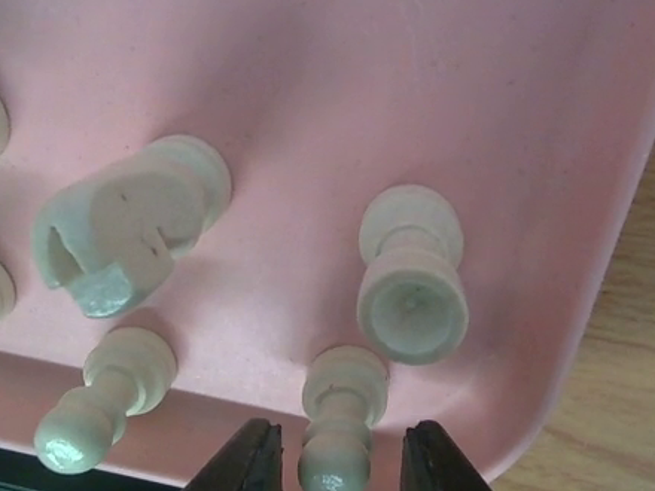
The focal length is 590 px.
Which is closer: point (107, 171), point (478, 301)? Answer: point (107, 171)
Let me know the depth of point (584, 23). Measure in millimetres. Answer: 83 mm
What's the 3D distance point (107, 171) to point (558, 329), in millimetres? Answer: 69 mm
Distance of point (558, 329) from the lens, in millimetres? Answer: 89 mm
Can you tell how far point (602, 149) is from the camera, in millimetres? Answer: 83 mm
